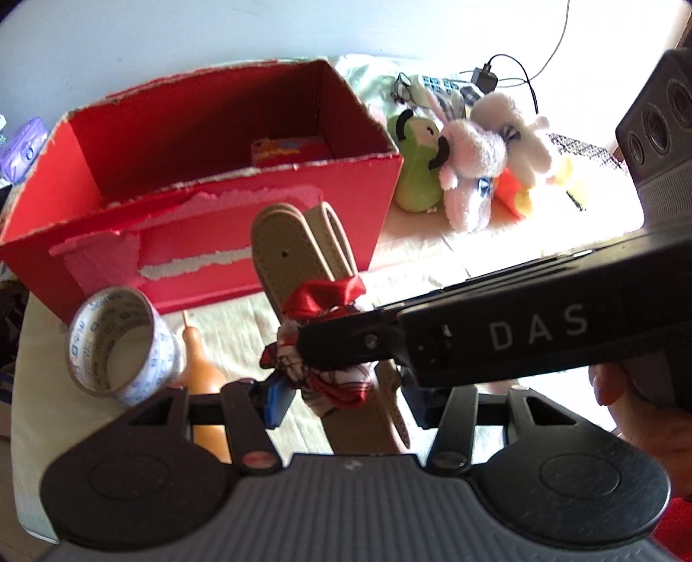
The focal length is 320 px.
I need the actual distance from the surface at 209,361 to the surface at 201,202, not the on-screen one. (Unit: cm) approximately 13.0 cm
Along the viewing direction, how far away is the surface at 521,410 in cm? approximately 7.6 cm
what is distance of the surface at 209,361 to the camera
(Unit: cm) approximately 23.5 cm
